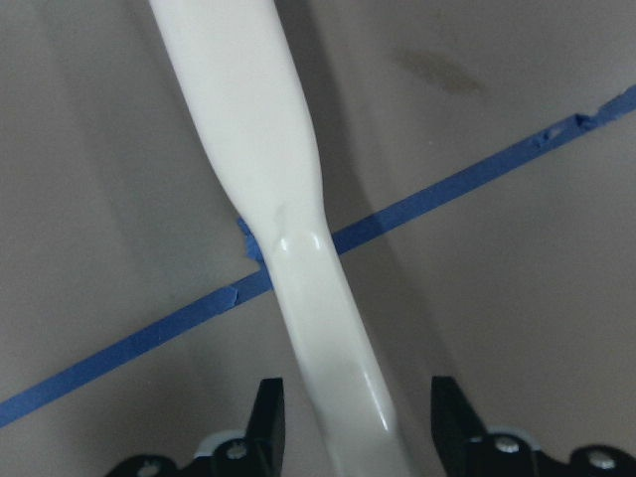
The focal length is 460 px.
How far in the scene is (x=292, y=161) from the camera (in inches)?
5.78

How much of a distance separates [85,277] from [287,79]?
12.8cm

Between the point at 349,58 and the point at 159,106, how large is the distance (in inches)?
3.38

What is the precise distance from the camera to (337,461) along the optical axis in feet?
0.44

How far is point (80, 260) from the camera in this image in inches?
8.01

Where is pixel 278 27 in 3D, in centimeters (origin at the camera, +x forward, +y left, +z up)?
(15.3, 1.4, 7.1)

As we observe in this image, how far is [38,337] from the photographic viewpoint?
0.20m

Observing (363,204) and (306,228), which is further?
(363,204)

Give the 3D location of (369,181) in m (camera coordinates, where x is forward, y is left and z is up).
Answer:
(0.206, -0.022, 0.026)

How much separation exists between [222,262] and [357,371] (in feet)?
0.30

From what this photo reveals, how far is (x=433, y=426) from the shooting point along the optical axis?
15.1cm

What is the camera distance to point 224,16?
0.478ft

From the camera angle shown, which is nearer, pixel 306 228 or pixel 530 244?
pixel 306 228

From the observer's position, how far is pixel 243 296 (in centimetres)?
20.6

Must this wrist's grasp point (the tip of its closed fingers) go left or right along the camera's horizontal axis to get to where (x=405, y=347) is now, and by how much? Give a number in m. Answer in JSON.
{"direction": "right", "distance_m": 0.026}

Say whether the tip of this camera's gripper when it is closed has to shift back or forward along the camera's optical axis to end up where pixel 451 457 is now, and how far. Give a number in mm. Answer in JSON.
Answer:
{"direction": "back", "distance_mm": 31}

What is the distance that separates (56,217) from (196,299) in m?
0.07

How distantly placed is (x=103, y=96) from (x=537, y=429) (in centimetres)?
24.6

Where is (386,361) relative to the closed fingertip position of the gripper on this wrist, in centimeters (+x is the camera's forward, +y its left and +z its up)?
(4.9, -1.7, 0.3)

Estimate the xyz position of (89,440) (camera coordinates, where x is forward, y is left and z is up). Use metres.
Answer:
(0.207, 0.104, -0.090)

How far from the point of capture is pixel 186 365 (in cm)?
20.7

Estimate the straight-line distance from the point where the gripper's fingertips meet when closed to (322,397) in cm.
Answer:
2.8

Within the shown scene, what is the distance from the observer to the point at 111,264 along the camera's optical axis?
0.20 m

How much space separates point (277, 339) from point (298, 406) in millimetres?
32
